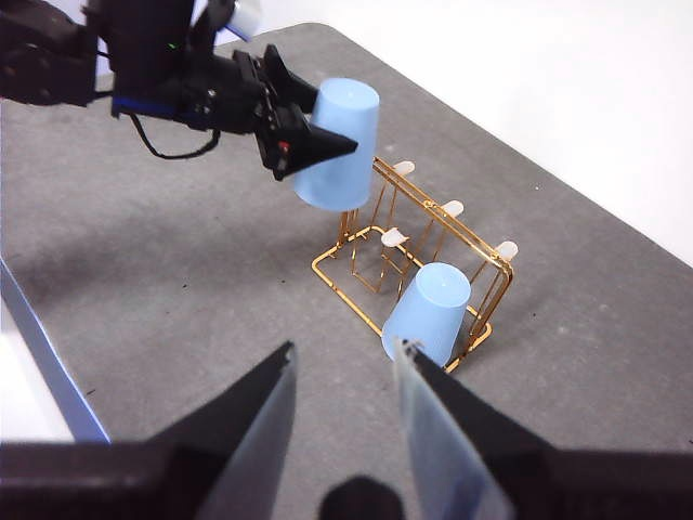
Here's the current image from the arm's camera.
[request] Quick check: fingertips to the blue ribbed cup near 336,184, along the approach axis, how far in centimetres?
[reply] Around 36 centimetres
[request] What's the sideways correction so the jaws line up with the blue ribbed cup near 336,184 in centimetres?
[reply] 2 centimetres left
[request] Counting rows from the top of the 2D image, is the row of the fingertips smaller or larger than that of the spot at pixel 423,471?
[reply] Smaller
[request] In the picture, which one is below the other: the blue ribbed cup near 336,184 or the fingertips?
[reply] The fingertips
